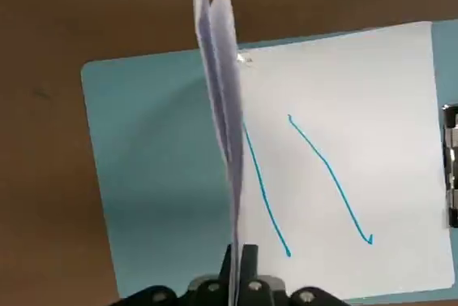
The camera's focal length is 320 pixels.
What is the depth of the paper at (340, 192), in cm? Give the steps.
True span ≈ 21.3 cm
Opposite edges: (326, 38), (350, 298)
Span in pixels = √((350 - 326)² + (298 - 38)²) = 261 px
Distance from the camera = focal length · true span / span in pixels = 320 · 21.3 / 261 = 26.1 cm
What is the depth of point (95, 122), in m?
0.256
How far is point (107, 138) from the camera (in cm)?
25.7
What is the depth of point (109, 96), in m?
0.253
